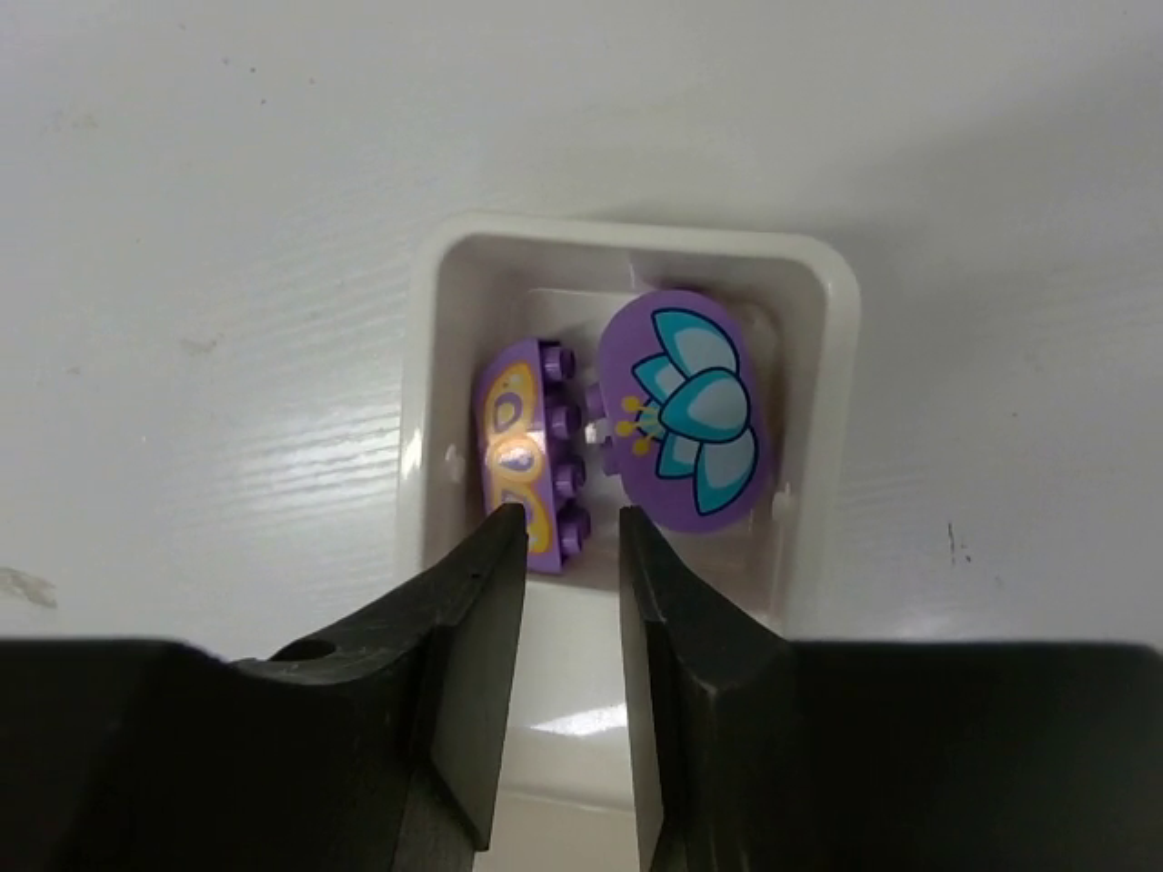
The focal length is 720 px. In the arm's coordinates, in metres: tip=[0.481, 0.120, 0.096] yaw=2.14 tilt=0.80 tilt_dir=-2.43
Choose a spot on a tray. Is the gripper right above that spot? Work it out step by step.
Tray: pixel (626, 237)
Going straight down, the gripper lands at: (611, 479)
Error right in the image ≈ 0.010 m
Error up in the image ≈ 0.060 m
Image right, in the arm's axes = (cos(yaw), sin(yaw)) = (cos(2.14), sin(2.14)) = (-0.539, 0.842)
Image up, in the arm's axes = (-sin(yaw), cos(yaw)) = (-0.842, -0.539)
Move = error right × image right + error up × image up = 0.010 × (-0.539, 0.842) + 0.060 × (-0.842, -0.539) = (-0.056, -0.024) m
Target = tip + move = (0.481, 0.120) + (-0.056, -0.024) = (0.425, 0.096) m
Distance to move = √((-0.056)² + (-0.024)²) = 0.061 m
Lined up (within 0.02 m)? 0.061 ≥ 0.02, so no
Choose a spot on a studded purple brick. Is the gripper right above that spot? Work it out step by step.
Studded purple brick: pixel (527, 455)
Going straight down, the gripper lands at: (611, 479)
Error right in the image ≈ -0.017 m
Error up in the image ≈ 0.010 m
Image right, in the arm's axes = (cos(yaw), sin(yaw)) = (cos(2.14), sin(2.14)) = (-0.539, 0.842)
Image up, in the arm's axes = (-sin(yaw), cos(yaw)) = (-0.842, -0.539)
Move = error right × image right + error up × image up = -0.017 × (-0.539, 0.842) + 0.010 × (-0.842, -0.539) = (0.001, -0.020) m
Target = tip + move = (0.481, 0.120) + (0.001, -0.020) = (0.482, 0.100) m
Distance to move = √(0.001² + (-0.020)²) = 0.02002 m
Lined up (within 0.02 m)? 0.02002 ≥ 0.02, so no
